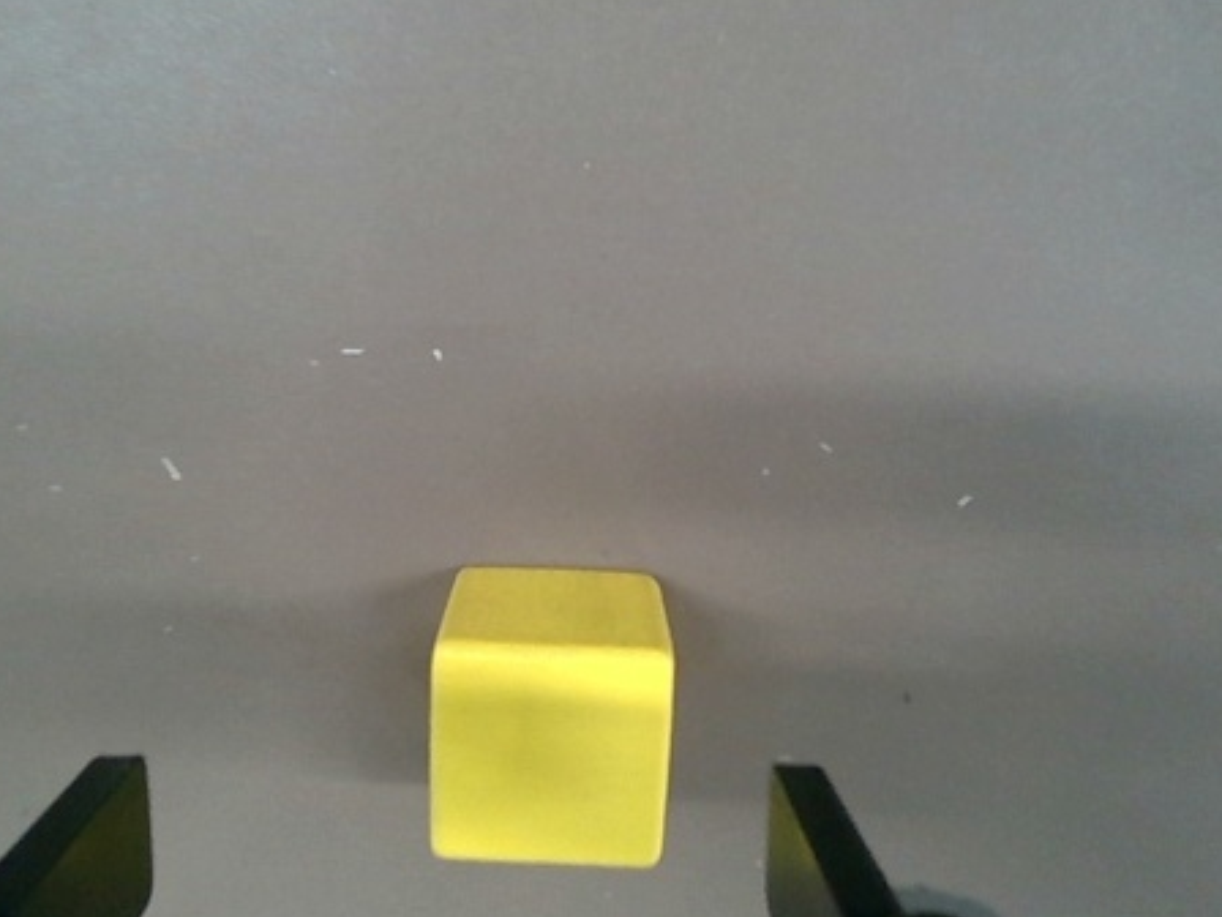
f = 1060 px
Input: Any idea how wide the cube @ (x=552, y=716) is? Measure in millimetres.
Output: Somewhere near 50 mm.
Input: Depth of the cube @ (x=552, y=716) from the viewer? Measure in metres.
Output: 0.216 m.
